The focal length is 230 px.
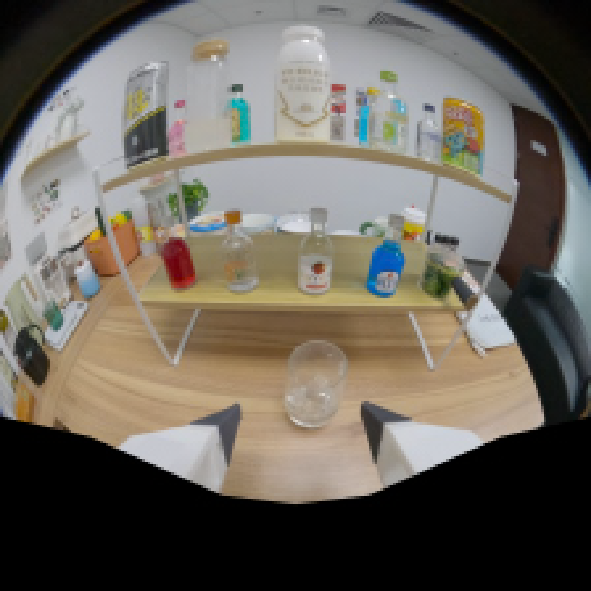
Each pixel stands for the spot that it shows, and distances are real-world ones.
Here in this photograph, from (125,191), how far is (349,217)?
1.839 m

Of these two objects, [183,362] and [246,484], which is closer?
[246,484]

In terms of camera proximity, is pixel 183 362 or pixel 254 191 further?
pixel 254 191

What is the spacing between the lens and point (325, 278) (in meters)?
0.258

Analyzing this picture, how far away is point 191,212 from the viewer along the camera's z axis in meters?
1.281

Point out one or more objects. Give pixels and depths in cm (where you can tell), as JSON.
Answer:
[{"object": "wooden table", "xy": [159, 383], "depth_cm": 33.3}, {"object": "brown cap", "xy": [233, 217], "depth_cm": 22.7}, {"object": "red-liquid bottle", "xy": [178, 259], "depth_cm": 25.3}, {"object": "blue bottle", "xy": [383, 267], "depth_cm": 24.6}, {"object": "orange container", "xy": [125, 246], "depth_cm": 61.0}, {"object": "large white tub", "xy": [302, 83]}]

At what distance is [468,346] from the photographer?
1.285 ft

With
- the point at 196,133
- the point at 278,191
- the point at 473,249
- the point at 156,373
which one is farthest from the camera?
the point at 473,249

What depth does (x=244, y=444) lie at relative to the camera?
26.9 cm

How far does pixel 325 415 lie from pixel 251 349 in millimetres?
200

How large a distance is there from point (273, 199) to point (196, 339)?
5.901 feet

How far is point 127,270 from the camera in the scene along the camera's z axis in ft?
2.064

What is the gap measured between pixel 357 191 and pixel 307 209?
0.490 metres

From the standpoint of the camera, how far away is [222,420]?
0.101 m

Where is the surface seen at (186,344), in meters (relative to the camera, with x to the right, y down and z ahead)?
(-0.213, 0.092, 0.406)

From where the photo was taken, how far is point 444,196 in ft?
5.838

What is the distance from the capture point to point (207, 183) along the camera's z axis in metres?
1.826

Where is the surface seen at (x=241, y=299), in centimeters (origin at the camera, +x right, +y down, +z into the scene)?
(-6.4, 0.3, 26.8)
